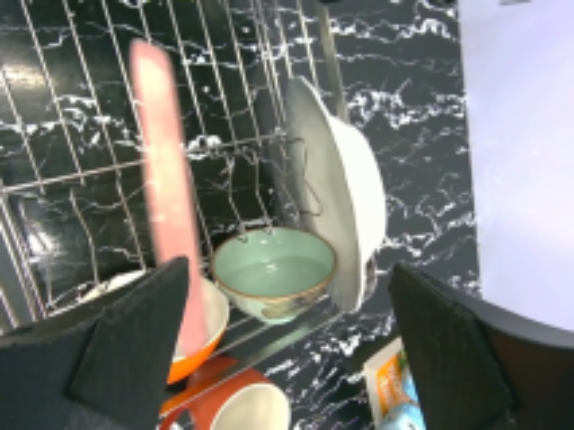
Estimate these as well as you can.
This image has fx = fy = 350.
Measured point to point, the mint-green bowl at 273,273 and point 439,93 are 466 millimetres apart.
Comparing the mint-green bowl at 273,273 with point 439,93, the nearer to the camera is the mint-green bowl at 273,273.
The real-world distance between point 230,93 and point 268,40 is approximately 87 millimetres.
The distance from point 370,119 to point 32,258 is 446 millimetres.
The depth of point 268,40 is 423 millimetres.
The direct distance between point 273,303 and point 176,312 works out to 163 millimetres.
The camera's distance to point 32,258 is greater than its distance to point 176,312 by 174 millimetres.
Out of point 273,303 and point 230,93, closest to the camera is point 273,303.
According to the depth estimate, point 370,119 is 520 millimetres from the camera.
